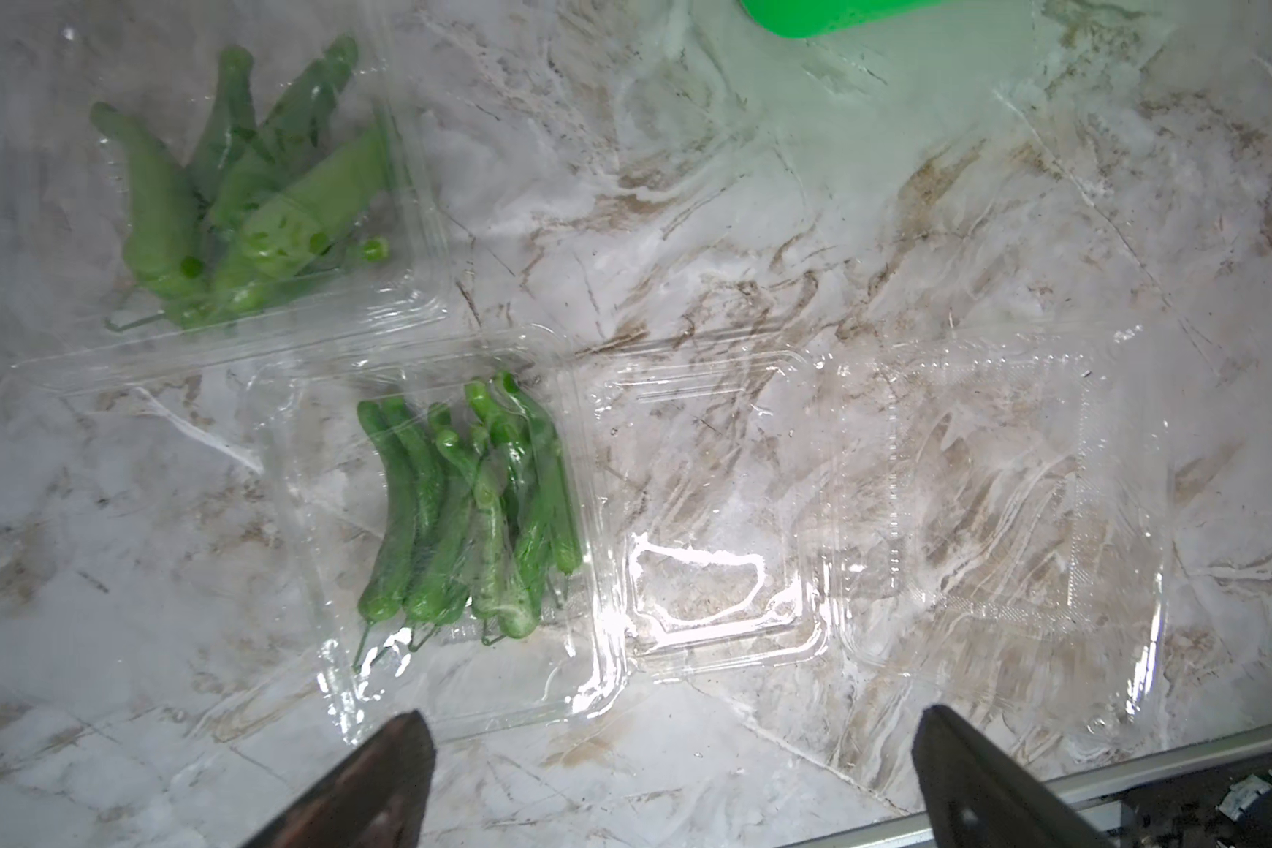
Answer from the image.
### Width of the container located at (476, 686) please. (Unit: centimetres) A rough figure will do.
Just about 17 cm.

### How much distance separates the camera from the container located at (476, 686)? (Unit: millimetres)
Roughly 292 mm.

